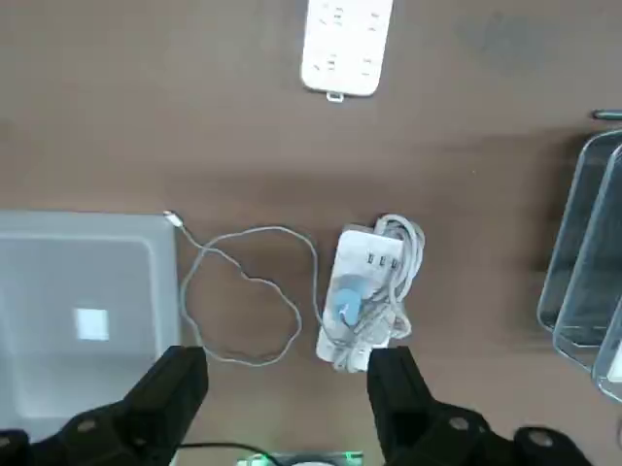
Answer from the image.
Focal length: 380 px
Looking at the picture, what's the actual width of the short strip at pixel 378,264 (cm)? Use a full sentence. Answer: A grasp on the short strip at pixel 378,264 requires a jaw opening of about 9.0 centimeters.
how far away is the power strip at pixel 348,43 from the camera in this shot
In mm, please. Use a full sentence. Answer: The z-distance from the camera to the power strip at pixel 348,43 is 370 millimeters.
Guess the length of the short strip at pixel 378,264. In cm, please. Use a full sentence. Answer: The longest visible dimension of the short strip at pixel 378,264 is 20.6 centimeters.
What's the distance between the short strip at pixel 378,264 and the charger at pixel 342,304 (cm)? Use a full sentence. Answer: Taking depth into account, the short strip at pixel 378,264 and the charger at pixel 342,304 are 6.4 centimeters apart.
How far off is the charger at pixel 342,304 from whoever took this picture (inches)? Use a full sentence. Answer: From the lens, the charger at pixel 342,304 is about 16.5 inches away.
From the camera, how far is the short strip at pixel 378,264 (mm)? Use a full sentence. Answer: In this image, the depth of the short strip at pixel 378,264 is roughly 439 millimeters.
